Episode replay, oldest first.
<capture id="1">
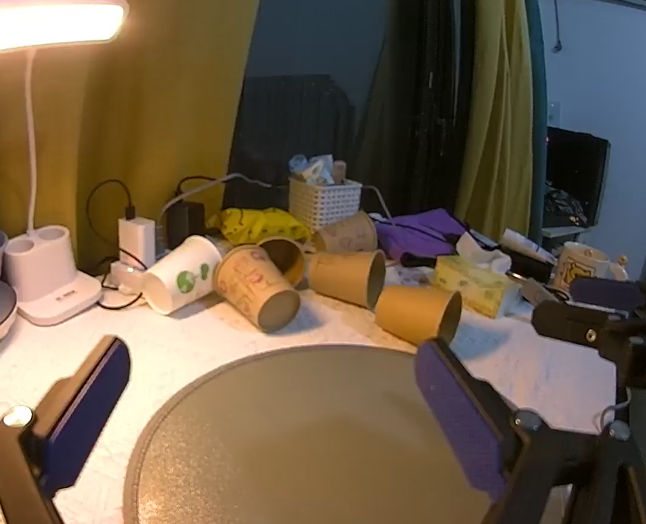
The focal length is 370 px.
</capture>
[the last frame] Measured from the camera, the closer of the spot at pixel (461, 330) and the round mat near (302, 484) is the round mat near (302, 484).
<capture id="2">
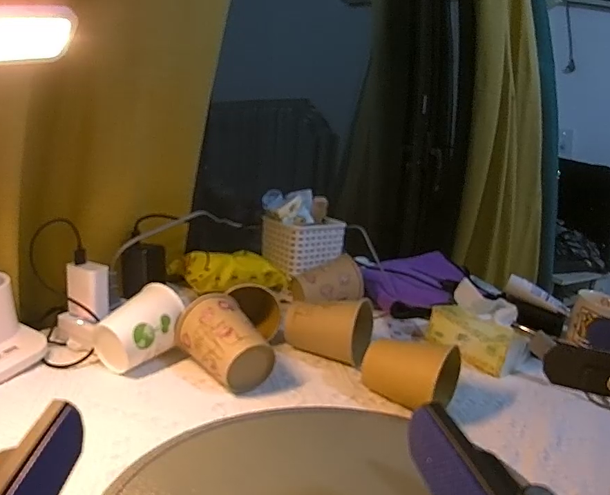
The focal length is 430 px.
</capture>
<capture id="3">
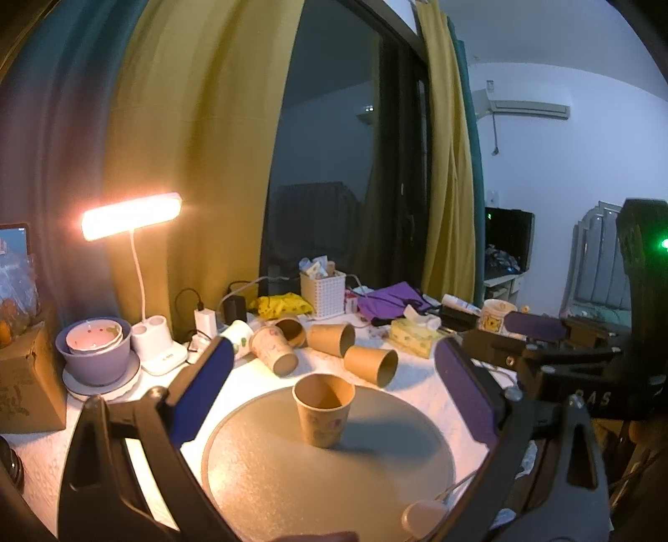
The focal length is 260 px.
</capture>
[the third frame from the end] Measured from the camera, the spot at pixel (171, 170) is 0.446 metres away.
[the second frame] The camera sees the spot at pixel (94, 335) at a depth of 0.360 metres.
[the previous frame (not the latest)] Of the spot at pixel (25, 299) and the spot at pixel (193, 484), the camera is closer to the spot at pixel (193, 484).
